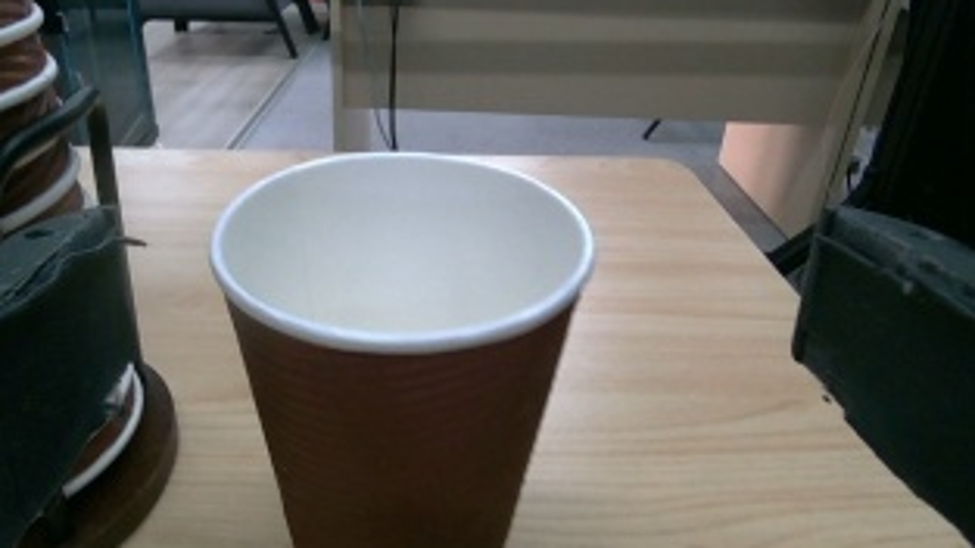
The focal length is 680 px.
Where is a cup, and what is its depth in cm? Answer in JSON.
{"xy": [400, 259], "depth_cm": 20.5}
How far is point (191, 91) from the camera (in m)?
2.767
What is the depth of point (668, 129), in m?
2.460
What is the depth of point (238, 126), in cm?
239.8
